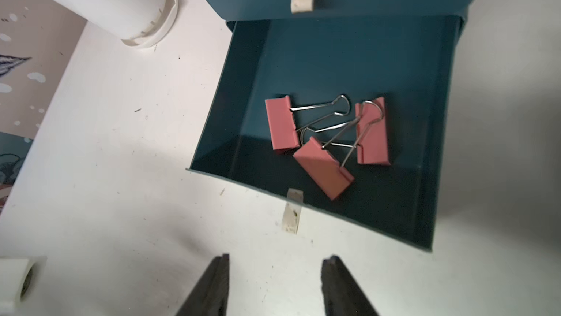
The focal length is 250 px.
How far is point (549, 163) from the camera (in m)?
0.174
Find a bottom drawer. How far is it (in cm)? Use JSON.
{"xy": [312, 60], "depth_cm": 26.6}
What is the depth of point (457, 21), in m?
0.160
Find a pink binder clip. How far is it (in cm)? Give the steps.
Pixel: (280, 110)
Edge pixels: (269, 126), (349, 111)
Apparent span = √((349 − 269)² + (126 − 111)²) = 81 px
Real span ≈ 7.9 cm
Distance = focal length × real span / apparent span = 250 × 7.9 / 81 = 24.4 cm
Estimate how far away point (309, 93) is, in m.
0.259
